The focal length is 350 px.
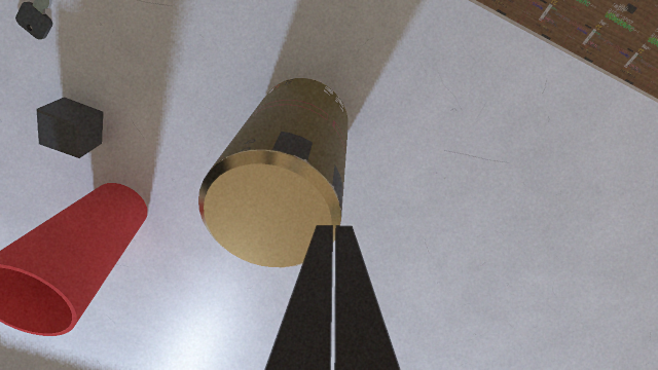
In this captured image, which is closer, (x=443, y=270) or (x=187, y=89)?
(x=187, y=89)

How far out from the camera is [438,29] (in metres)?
0.221

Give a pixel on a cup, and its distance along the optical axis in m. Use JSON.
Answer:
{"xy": [67, 260], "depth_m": 0.227}

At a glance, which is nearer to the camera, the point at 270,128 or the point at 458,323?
the point at 270,128

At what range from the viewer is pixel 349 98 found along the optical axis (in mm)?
249

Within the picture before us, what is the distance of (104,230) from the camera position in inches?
10.26

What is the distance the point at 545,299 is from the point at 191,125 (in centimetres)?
36.0

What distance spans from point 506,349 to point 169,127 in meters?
0.407

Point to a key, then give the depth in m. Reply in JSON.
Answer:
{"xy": [35, 17], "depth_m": 0.233}

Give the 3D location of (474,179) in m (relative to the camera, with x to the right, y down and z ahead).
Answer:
(0.115, -0.004, 0.275)

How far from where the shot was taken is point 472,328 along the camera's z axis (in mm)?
368

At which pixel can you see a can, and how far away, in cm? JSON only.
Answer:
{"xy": [280, 176], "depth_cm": 14.4}

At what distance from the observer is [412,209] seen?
295mm

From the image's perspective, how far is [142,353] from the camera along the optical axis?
17.31 inches

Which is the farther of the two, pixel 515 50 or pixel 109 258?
pixel 109 258

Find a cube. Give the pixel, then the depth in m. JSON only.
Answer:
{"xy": [69, 126], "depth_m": 0.245}

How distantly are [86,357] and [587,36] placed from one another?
137.8cm

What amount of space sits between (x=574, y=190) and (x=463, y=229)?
88 millimetres

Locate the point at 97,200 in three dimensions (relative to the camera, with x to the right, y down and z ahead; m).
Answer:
(-0.184, 0.013, 0.276)

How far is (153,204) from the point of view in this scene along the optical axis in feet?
1.025

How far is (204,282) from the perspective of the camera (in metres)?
0.362
